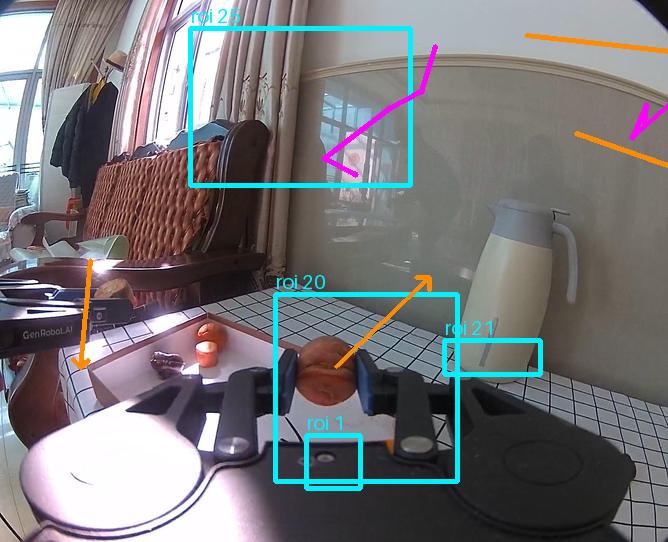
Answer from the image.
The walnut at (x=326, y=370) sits 0.124 meters from the camera.
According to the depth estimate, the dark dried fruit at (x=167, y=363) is 0.334 meters from the camera.
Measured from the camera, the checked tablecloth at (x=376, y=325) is 0.589 meters away.
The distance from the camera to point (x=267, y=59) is 0.679 meters.
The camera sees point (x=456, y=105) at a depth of 0.499 meters.
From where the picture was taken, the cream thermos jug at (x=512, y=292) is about 0.382 meters away.
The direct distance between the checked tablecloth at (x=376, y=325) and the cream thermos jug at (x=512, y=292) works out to 0.274 meters.
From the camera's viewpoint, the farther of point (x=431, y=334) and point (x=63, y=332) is point (x=431, y=334).
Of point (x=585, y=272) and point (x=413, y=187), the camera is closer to point (x=585, y=272).
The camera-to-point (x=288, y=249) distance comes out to 0.827 meters.
